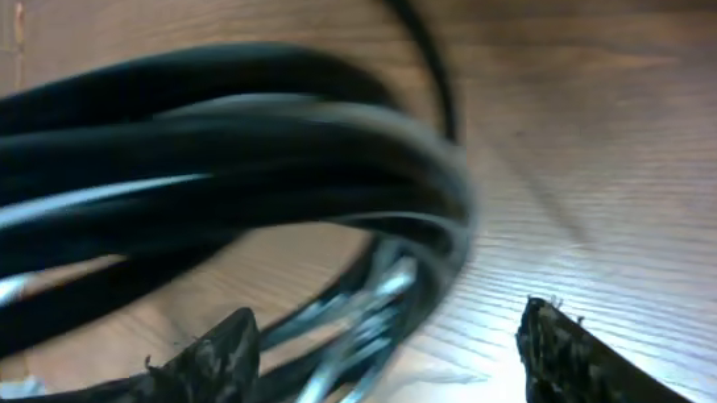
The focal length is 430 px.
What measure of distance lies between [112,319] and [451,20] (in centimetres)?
57.3

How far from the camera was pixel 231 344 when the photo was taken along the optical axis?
9.3cm

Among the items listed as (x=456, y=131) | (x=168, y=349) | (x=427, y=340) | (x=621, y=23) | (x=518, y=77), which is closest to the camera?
(x=621, y=23)

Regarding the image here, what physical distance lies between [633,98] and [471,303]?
14.4 cm

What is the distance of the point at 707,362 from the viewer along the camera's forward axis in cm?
18.9

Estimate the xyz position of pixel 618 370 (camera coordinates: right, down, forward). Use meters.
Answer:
(0.042, 0.027, 0.067)

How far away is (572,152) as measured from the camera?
0.724ft

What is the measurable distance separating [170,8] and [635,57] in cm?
44.9

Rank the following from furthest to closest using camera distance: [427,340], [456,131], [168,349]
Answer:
1. [168,349]
2. [427,340]
3. [456,131]

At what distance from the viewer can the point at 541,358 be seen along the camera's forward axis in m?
0.082

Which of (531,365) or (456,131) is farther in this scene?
(456,131)

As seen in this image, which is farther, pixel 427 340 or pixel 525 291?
pixel 427 340

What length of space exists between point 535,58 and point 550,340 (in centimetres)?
19.3

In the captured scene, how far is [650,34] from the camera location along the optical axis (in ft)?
0.643

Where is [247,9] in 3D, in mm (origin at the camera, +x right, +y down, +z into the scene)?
(-100, -172, 383)

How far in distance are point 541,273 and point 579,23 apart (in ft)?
0.445

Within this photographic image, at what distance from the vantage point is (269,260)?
37.9 cm

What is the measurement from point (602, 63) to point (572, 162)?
2.05 inches

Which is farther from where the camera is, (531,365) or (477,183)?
(477,183)

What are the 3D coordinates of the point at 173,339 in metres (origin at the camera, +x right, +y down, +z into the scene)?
(-0.206, 0.154, 0.488)

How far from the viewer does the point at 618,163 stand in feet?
0.681

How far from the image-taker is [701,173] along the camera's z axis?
187 millimetres

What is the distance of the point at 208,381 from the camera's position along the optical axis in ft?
0.273
